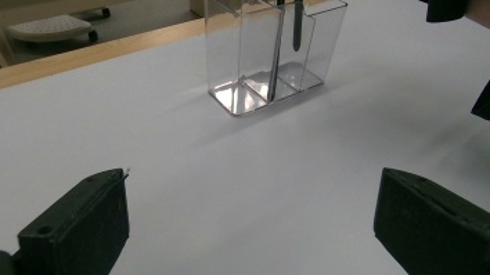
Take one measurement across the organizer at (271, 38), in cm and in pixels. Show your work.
True size ≈ 13.0 cm
Edge pixels: (206, 58), (330, 58)
Size in the image = 330 − 206 = 124 px
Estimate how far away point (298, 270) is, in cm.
19.4
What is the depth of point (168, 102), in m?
0.32
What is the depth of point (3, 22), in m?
1.13
